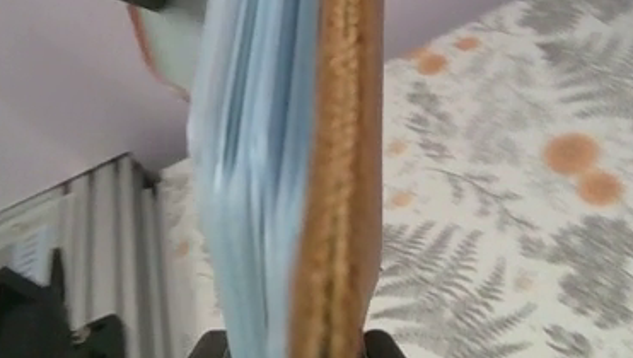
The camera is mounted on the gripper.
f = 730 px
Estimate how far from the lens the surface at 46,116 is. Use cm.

Somewhere near 71.6 cm.

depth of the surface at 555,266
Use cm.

Around 49.4 cm.

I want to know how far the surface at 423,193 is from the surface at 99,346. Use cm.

Estimated: 28.1 cm.

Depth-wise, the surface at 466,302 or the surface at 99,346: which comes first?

The surface at 466,302 is nearer the lens.

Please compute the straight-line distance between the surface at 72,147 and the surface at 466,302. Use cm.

Around 44.2 cm, point to point.

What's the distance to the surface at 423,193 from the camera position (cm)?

About 57.9 cm.

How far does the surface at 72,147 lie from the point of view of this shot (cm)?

The camera is 74.5 cm from the surface at 72,147.

